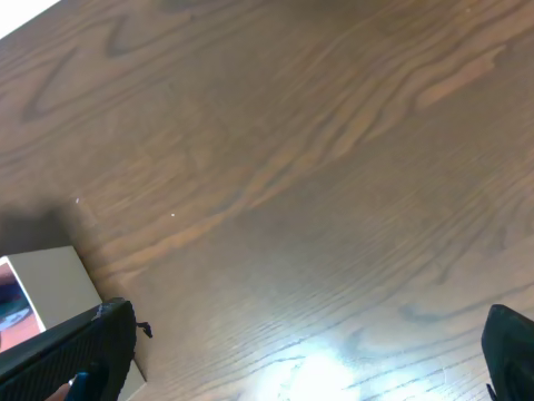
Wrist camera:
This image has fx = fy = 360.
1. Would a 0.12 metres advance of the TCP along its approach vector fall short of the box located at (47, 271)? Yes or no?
Yes.
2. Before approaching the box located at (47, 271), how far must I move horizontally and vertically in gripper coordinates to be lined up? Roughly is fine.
Left: 0.28 metres / down: 0.16 metres.
